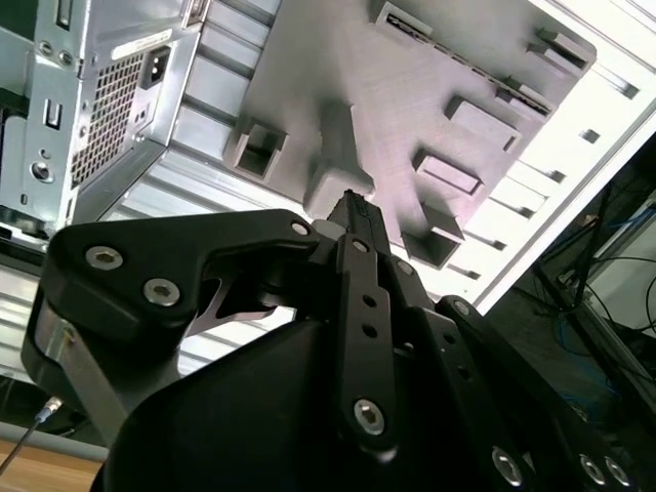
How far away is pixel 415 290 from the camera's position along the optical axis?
12.0 cm

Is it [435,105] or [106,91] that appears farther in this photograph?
[435,105]

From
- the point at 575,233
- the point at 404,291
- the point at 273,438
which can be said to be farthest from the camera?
the point at 575,233

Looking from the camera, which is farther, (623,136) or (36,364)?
(623,136)

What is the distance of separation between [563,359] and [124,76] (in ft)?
6.130

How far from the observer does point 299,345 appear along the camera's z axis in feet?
0.276

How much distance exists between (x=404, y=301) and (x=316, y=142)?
0.238 meters

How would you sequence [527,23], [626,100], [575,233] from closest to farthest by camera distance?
[527,23] → [626,100] → [575,233]

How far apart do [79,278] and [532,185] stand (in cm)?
36.6

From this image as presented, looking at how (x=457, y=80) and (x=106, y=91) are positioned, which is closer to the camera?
(x=106, y=91)

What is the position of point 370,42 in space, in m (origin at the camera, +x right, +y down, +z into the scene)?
(0.031, -0.142, 0.286)

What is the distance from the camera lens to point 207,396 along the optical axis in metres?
0.064

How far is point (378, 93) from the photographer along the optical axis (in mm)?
305

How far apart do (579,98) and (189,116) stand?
12.06 inches

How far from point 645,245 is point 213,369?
149.6cm

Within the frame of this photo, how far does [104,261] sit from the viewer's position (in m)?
0.076

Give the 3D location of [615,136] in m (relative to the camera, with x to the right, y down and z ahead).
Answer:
(0.237, -0.087, 0.330)

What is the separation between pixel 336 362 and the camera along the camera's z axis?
0.245 ft

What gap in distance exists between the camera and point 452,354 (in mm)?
92

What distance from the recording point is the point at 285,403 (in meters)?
0.070

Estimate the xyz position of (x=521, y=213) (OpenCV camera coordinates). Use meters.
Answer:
(0.179, -0.027, 0.372)

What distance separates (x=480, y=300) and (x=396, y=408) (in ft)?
1.269

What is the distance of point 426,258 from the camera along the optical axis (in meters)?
0.350
